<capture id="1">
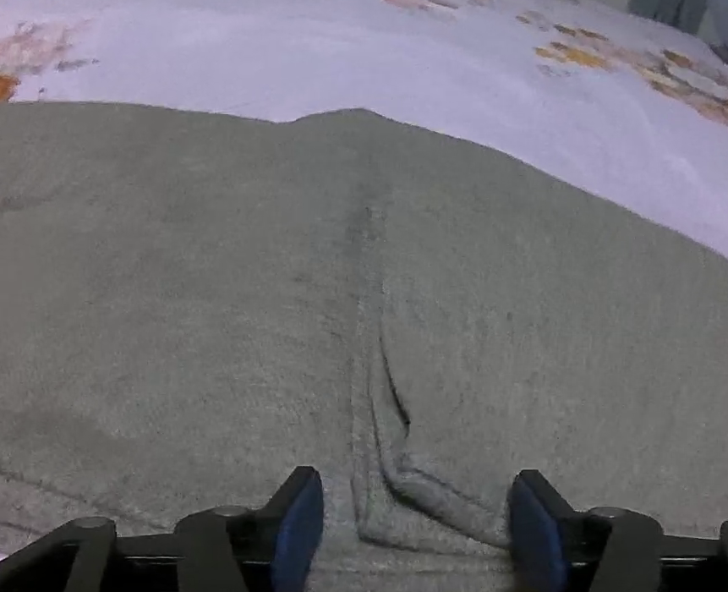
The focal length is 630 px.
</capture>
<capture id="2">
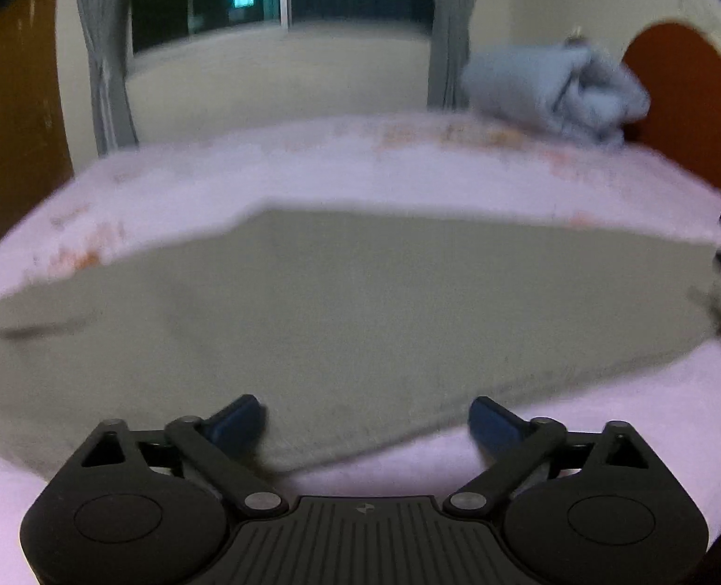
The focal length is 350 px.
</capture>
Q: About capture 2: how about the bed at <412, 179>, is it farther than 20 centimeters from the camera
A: yep
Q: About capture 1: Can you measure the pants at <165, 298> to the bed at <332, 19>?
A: around 46.6 centimeters
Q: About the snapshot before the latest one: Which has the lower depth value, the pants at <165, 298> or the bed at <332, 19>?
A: the pants
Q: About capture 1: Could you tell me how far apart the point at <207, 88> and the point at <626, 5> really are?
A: around 176.0 centimeters
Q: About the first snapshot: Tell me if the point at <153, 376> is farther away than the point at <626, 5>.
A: nope
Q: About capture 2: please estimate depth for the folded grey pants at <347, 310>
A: around 22.4 centimeters
